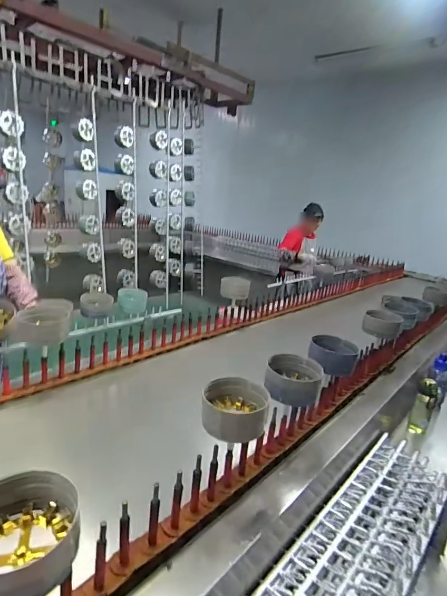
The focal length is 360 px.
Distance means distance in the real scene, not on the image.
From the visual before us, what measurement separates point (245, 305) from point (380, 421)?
0.796 m

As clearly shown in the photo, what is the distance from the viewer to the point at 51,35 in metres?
2.085

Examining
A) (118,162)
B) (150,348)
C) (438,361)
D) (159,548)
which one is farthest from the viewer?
(118,162)

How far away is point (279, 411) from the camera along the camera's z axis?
907mm

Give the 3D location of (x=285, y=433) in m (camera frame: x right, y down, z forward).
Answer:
(0.162, 0.354, 0.955)

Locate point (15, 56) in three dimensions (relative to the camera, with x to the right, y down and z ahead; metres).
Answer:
(-1.102, -1.275, 1.927)

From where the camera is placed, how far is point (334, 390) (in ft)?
3.856

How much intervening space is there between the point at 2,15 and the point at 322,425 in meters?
2.590

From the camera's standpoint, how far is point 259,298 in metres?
1.910

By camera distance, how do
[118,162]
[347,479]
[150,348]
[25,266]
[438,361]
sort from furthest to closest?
[118,162] → [25,266] → [438,361] → [150,348] → [347,479]

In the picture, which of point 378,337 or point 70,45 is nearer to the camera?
point 378,337

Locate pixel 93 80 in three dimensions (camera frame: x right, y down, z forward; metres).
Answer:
(-0.834, -1.387, 2.330)

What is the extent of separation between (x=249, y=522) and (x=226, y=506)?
0.187 feet

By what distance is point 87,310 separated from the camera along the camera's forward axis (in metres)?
1.640

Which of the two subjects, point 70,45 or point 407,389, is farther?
point 70,45

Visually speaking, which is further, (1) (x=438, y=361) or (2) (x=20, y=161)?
(2) (x=20, y=161)

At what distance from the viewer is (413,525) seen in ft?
3.134

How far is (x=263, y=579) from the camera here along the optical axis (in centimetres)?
75.4

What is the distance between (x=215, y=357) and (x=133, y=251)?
5.501 feet

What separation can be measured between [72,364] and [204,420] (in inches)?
25.34

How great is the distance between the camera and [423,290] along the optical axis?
2.015 metres

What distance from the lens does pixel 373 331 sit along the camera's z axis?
1.470 metres

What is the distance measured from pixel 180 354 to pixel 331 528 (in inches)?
27.01
